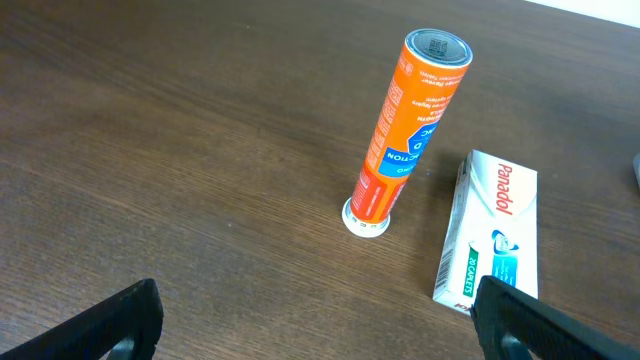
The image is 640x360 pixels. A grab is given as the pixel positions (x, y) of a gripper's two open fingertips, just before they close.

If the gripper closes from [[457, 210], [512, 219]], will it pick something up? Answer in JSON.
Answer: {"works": false, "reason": "too_narrow"}

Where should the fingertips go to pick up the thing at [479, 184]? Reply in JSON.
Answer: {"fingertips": [[432, 179], [542, 245]]}

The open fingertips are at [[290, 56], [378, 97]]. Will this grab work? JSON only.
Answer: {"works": false, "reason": "finger_hits_object"}

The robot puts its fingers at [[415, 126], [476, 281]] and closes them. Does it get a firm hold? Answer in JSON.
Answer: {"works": false, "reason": "finger_hits_object"}

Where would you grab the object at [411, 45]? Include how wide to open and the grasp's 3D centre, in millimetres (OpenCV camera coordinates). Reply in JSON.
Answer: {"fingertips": [[363, 88], [465, 126]], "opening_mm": 50, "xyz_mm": [43, -35, 152]}

